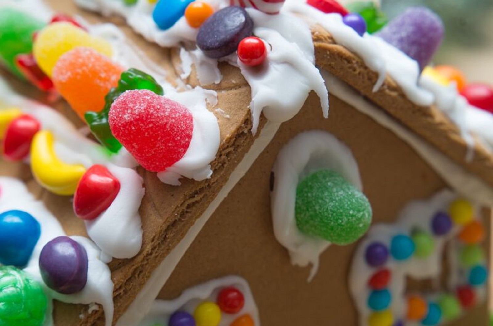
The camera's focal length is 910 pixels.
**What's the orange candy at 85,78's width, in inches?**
Just about 0.7 inches.

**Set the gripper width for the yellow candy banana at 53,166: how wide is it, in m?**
0.008 metres

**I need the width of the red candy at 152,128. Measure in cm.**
2.0 centimetres

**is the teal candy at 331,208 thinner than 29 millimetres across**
Yes

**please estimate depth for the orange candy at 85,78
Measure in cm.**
It's roughly 23.5 centimetres from the lens.

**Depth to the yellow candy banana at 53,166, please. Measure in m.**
That's 0.239 metres.

